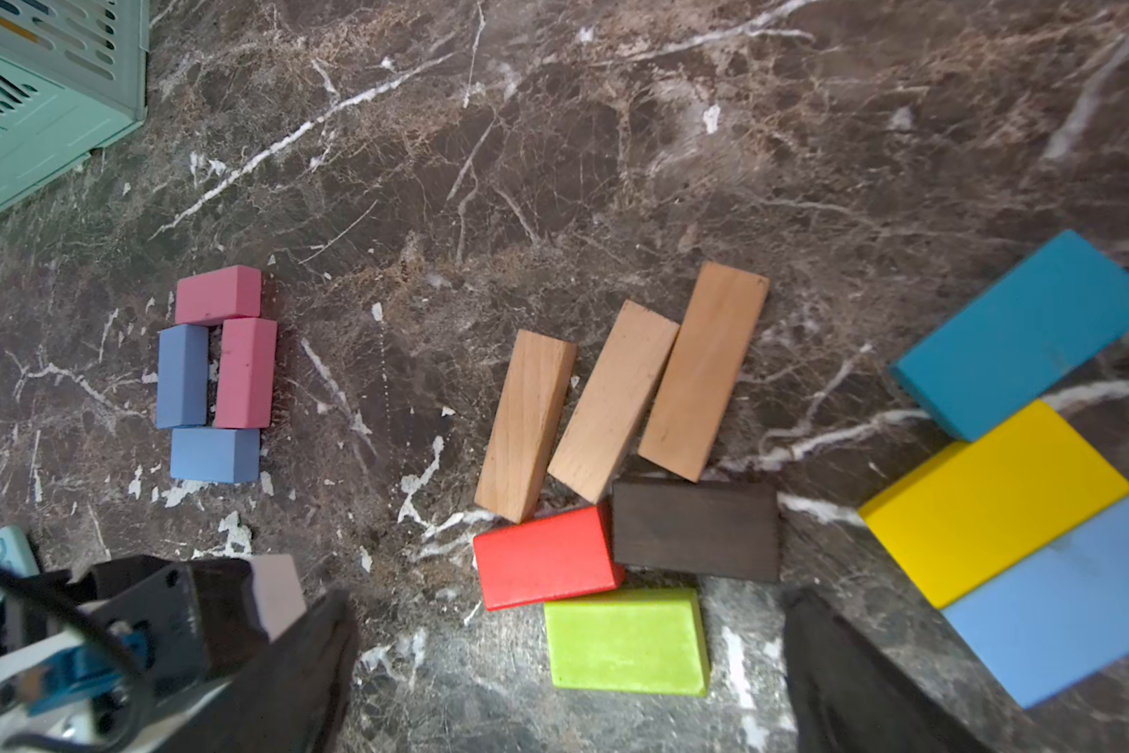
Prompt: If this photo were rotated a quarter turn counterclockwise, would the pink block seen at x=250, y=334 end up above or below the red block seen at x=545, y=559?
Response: below

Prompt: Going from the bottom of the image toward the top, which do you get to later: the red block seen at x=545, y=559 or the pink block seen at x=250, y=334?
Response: the pink block

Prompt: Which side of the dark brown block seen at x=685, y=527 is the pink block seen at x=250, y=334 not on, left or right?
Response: right

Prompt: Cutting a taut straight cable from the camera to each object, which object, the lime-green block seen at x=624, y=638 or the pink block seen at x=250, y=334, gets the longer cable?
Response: the pink block

